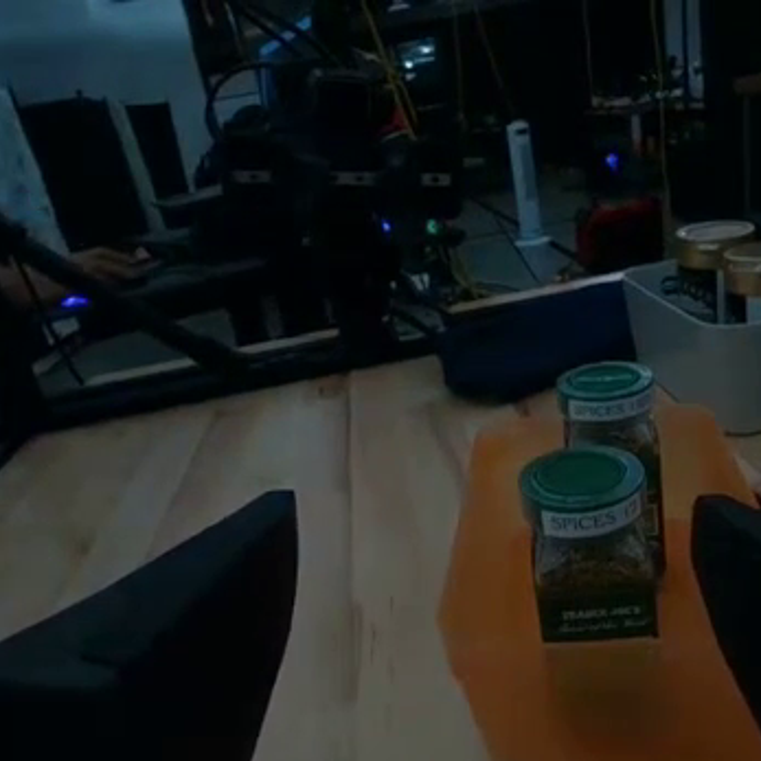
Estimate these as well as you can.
As a diptych made by cutting this image in two, which panel omits the jar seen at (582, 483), right or left? Return JSON.
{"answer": "left"}
If this photo were printed on thin paper, held up to a light and viewed from the back, on which side would the jar be: right or left? Return JSON.
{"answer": "left"}
